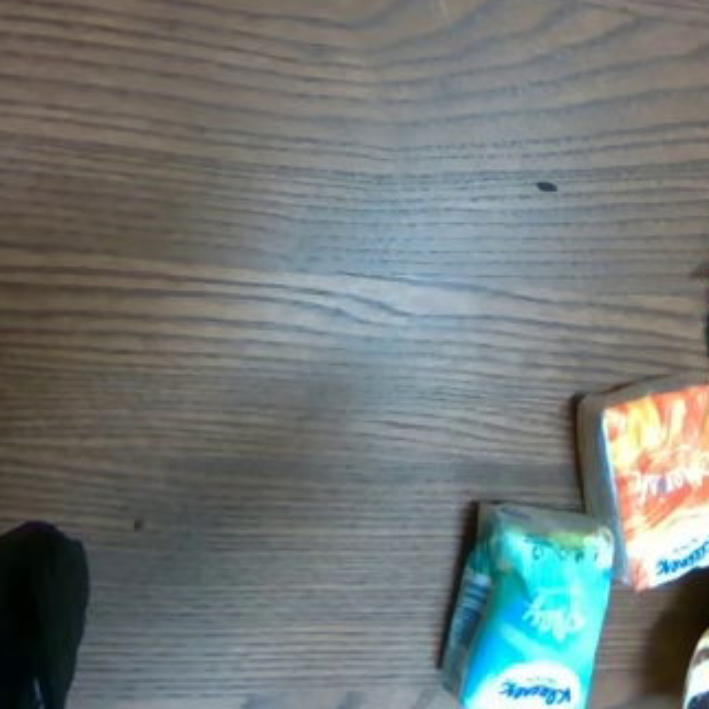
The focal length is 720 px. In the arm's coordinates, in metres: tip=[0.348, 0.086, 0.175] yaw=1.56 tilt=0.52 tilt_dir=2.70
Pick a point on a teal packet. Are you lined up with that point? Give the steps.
Teal packet: at (536, 584)
Spot straight below the gripper: (306, 407)
Gap right in the picture ≈ 0.079 m
Gap up in the picture ≈ -0.062 m
Picture right, in the arm's axes = (cos(yaw), sin(yaw)) = (cos(1.56), sin(1.56)) = (0.011, 1.000)
Picture up, in the arm's axes = (-sin(yaw), cos(yaw)) = (-1.000, 0.011)
Move = gap right · picture right + gap up · picture up = 0.079 · (0.011, 1.000) + (-0.062) · (-1.000, 0.011) = (0.063, 0.078) m
Goal = tip + move = (0.348, 0.086) + (0.063, 0.078) = (0.411, 0.164) m
Length of the move = √(0.063² + 0.078²) = 0.100 m
Lined up (within 0.02 m)? 0.100 ≥ 0.02, so no
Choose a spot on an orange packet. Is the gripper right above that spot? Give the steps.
Orange packet: at (648, 445)
Spot straight below the gripper: (306, 407)
Gap right in the picture ≈ 0.128 m
Gap up in the picture ≈ -0.015 m
Picture right, in the arm's axes = (cos(yaw), sin(yaw)) = (cos(1.56), sin(1.56)) = (0.011, 1.000)
Picture up, in the arm's axes = (-sin(yaw), cos(yaw)) = (-1.000, 0.011)
Move = gap right · picture right + gap up · picture up = 0.128 · (0.011, 1.000) + (-0.015) · (-1.000, 0.011) = (0.016, 0.128) m
Goal = tip + move = (0.348, 0.086) + (0.016, 0.128) = (0.364, 0.214) m
Length of the move = √(0.016² + 0.128²) = 0.129 m
Lined up (within 0.02 m)? 0.129 ≥ 0.02, so no
